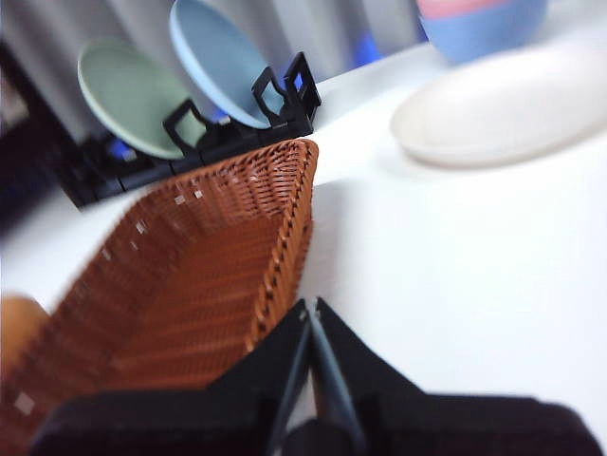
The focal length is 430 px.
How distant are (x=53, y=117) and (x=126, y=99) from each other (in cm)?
32.5

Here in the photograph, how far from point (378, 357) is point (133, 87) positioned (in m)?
0.665

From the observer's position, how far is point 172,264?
0.409m

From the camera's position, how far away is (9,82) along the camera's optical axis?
794 mm

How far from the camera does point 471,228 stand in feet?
0.990

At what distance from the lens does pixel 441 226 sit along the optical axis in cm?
31.6

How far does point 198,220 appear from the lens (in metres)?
0.434

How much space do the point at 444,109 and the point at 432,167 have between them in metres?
0.103

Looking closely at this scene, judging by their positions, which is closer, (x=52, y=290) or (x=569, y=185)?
(x=569, y=185)

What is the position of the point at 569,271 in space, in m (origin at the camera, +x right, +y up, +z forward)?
(0.146, -0.025, 0.243)

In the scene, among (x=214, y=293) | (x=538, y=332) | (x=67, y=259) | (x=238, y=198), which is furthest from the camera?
(x=67, y=259)

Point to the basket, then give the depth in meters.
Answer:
(199, 257), 0.407 meters

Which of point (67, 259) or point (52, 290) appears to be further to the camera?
point (67, 259)

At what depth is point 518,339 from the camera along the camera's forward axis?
22.2cm

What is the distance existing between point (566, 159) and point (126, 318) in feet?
1.191

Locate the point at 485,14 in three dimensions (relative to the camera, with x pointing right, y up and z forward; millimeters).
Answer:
(193, 236, 477)

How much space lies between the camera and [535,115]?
0.383 m

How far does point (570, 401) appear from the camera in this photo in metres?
0.189
